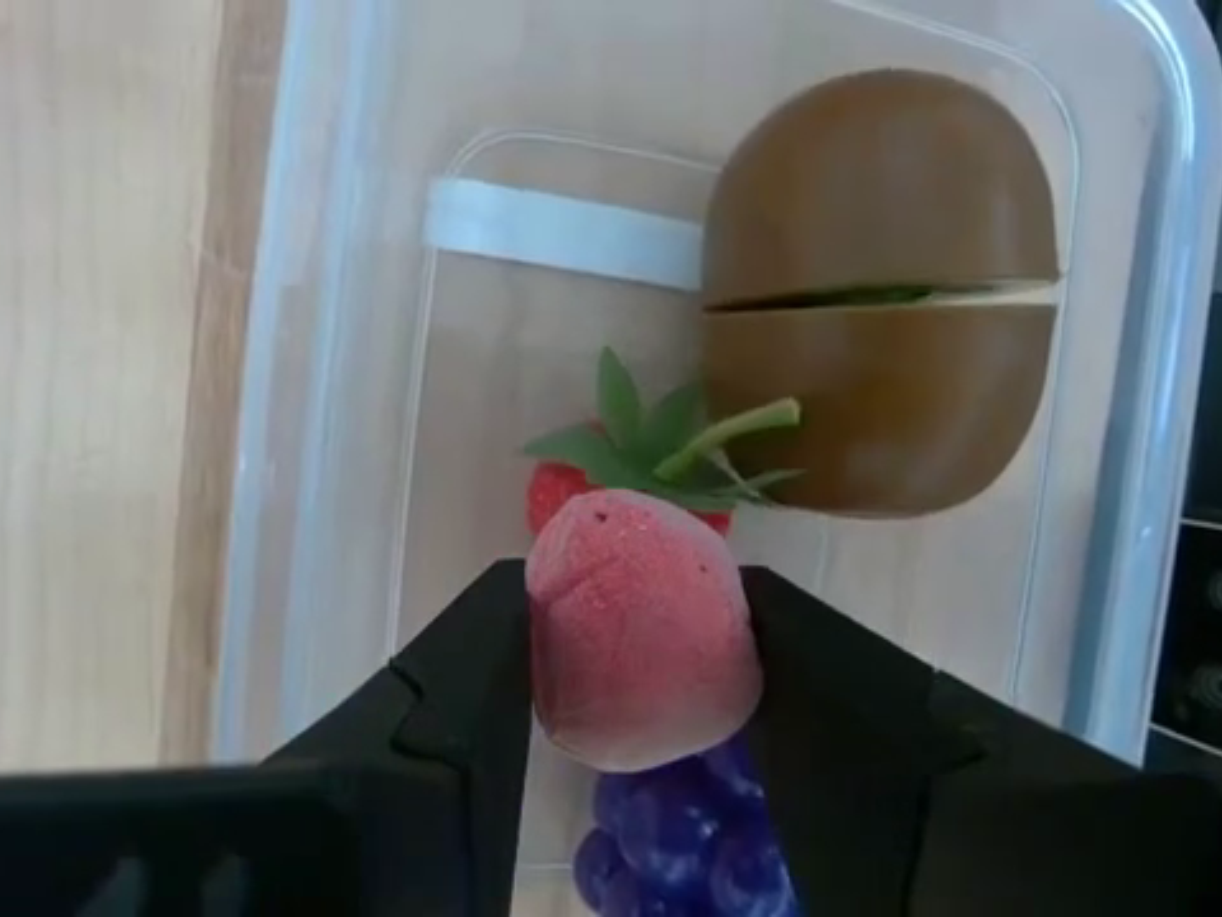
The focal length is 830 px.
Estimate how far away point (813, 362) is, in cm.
11.7
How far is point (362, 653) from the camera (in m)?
0.139
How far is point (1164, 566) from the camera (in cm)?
16.0
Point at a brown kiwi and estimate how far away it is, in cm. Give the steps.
Pixel: (884, 189)
Opposite edges: (880, 72), (880, 513)
Apparent span = 513 − 72 = 441 px
Actual span ≈ 6.2 cm
Depth = focal length × actual span ÷ apparent span = 830 × 6.2 ÷ 441 = 11.7 cm
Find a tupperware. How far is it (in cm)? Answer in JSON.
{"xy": [505, 138], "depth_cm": 13.7}
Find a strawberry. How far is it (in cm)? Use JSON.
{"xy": [635, 449], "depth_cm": 13.6}
